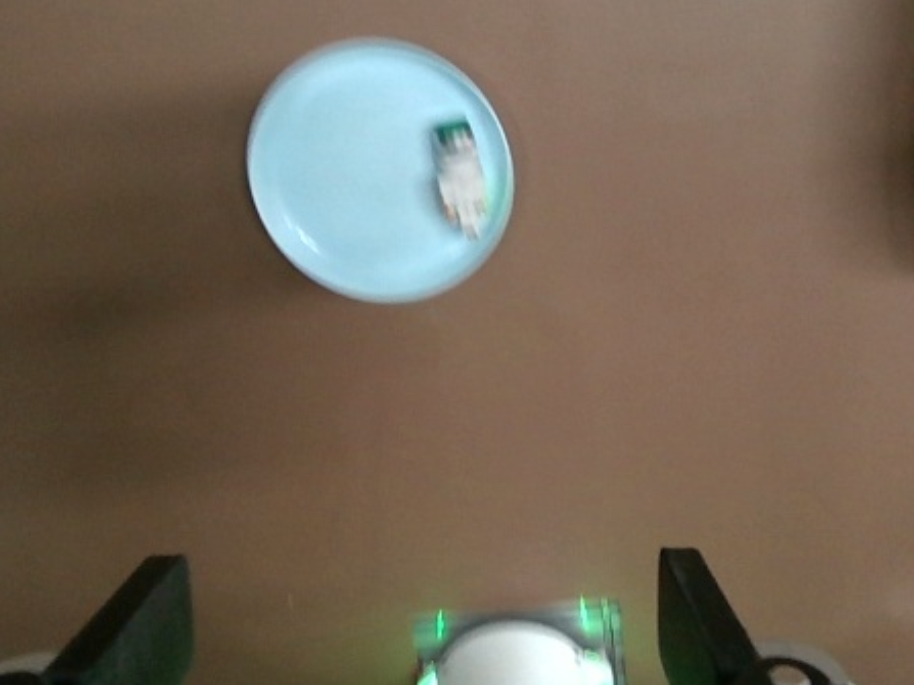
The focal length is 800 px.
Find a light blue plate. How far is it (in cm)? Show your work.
Pixel: (338, 158)
Endpoints: (248, 170), (512, 170)
Size in the image = 512 - 248 = 264 px
Real size ≈ 18.7 cm
Distance = focal length * real size / size in the image = 800 * 18.7 / 264 = 56.7 cm
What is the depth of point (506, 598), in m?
0.721
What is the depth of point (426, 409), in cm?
64.5
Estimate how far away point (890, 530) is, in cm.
68.1
